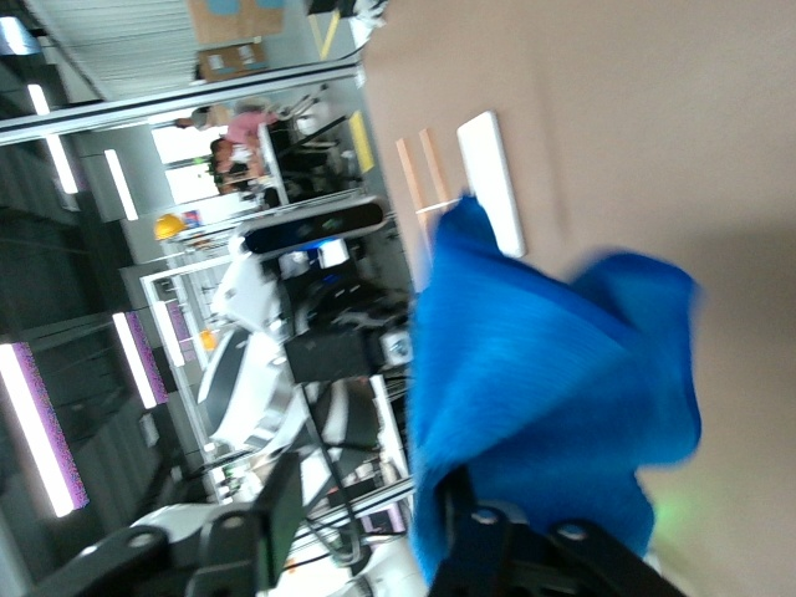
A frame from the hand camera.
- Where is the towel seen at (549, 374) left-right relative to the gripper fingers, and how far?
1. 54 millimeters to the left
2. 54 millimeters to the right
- 2
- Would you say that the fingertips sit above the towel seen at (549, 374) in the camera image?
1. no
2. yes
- 1
